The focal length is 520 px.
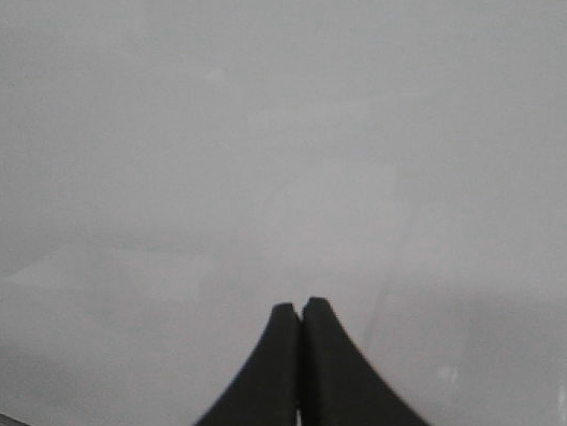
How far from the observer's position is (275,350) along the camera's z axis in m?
0.092

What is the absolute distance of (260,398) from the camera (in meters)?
0.078

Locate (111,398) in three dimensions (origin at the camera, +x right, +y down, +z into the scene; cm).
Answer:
(-9.9, 10.6, 31.1)

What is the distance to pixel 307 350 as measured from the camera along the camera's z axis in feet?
0.308

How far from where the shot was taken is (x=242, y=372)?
0.283 ft

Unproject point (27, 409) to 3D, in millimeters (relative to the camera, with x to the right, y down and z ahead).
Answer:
(-155, 119, 332)

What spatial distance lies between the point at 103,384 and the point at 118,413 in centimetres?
1.9

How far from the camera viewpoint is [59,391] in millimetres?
326

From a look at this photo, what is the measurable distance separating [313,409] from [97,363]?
0.262 meters

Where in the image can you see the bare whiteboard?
(278, 112)

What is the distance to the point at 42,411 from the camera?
0.328 meters

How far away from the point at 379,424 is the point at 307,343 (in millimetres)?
26

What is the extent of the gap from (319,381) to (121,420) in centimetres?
25.9

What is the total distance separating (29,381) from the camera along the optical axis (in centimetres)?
33.4

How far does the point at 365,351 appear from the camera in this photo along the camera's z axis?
0.788 feet
